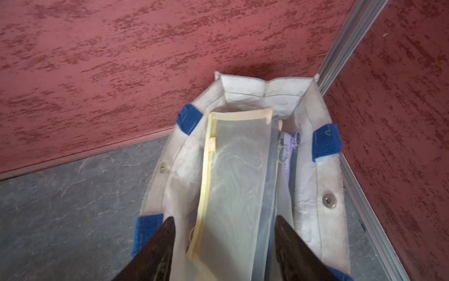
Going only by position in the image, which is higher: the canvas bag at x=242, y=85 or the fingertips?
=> The canvas bag at x=242, y=85
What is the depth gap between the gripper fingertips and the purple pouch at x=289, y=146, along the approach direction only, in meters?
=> Around 0.13 m
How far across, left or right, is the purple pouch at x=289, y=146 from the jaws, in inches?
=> Right: 4 in
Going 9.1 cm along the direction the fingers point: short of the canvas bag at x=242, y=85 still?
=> Yes
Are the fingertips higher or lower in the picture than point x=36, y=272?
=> Higher
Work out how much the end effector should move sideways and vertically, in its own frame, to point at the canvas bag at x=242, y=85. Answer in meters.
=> Right: 0.03 m, up: 0.05 m
